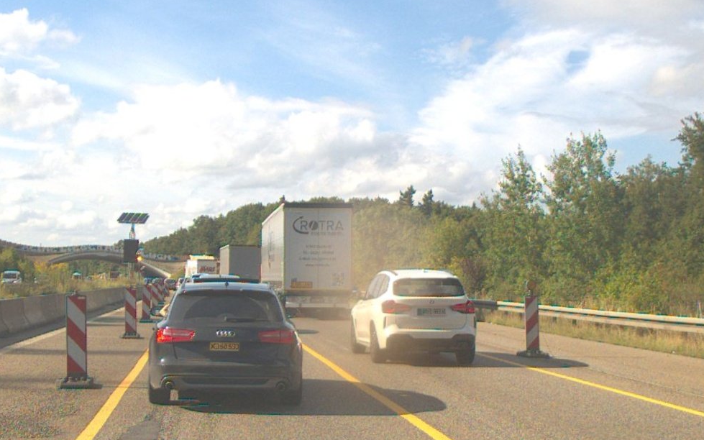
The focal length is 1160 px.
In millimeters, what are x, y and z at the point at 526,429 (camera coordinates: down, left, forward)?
(2044, -1766, 12017)

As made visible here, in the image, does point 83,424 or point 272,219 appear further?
point 272,219

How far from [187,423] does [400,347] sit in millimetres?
9001

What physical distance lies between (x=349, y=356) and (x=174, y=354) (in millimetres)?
10334

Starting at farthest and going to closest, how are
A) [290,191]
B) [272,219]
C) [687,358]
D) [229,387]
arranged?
1. [272,219]
2. [290,191]
3. [687,358]
4. [229,387]

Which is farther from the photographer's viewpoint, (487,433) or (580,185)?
(580,185)

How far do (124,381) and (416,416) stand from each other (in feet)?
16.8

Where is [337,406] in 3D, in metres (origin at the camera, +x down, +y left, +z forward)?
(2.11, 0.17, 13.78)

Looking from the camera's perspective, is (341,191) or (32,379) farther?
(341,191)

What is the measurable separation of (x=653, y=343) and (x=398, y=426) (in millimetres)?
16093

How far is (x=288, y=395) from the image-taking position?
13.6 meters

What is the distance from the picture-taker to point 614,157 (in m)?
70.1

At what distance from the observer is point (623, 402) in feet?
48.9

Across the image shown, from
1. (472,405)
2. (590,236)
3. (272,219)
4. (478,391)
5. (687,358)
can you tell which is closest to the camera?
(472,405)

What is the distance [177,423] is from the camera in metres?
12.1

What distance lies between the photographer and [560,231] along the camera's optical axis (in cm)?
6851

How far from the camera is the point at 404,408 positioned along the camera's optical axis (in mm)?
13834

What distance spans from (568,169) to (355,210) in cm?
3170

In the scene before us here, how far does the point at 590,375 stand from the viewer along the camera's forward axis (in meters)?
19.0

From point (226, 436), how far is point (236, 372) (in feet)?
5.67

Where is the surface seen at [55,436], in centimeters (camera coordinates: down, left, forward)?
(196, 281, 1075)

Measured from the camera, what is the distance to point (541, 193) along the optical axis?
234 ft

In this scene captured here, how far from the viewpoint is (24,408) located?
13.0 meters
